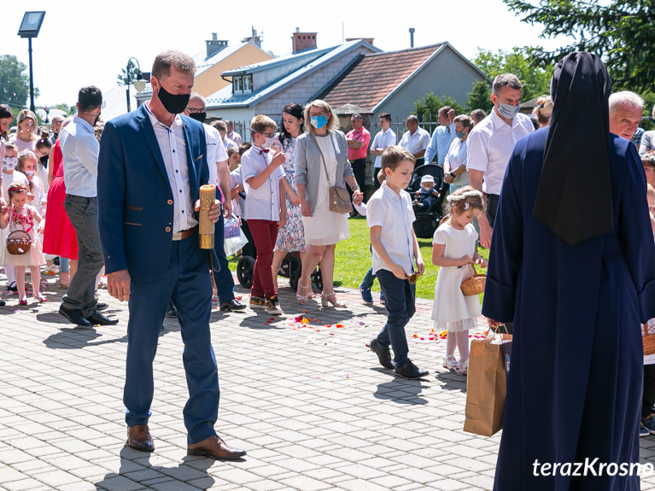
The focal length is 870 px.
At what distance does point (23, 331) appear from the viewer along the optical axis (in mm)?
9071

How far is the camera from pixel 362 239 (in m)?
16.8

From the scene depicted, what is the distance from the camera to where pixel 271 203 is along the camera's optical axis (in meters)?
9.78

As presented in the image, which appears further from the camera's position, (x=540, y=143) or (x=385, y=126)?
(x=385, y=126)

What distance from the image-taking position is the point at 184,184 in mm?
5273

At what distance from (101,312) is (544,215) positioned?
7440 millimetres

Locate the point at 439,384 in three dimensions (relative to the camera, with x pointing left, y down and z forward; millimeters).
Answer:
(-882, 1098, 6849)

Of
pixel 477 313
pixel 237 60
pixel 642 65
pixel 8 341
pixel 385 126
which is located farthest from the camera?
pixel 237 60

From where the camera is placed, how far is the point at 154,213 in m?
5.07

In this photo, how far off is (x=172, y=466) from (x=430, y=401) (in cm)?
215

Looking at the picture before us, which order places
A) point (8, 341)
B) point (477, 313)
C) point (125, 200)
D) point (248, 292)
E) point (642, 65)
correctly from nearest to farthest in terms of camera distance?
point (125, 200) → point (477, 313) → point (8, 341) → point (248, 292) → point (642, 65)

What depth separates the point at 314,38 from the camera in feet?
171

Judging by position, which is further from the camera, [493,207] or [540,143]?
[493,207]

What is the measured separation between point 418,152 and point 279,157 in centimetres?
1080

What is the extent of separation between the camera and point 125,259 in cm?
505

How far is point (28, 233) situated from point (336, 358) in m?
4.73

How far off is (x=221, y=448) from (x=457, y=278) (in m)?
2.82

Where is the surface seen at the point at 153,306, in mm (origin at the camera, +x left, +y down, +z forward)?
(1042, 368, 5177)

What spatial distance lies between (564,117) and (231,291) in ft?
22.1

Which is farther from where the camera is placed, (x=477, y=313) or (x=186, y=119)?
(x=477, y=313)

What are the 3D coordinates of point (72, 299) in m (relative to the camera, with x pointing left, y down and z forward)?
(2.69, 0.57, 9.11)

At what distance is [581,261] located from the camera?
12.2 feet

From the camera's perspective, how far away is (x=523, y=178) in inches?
152
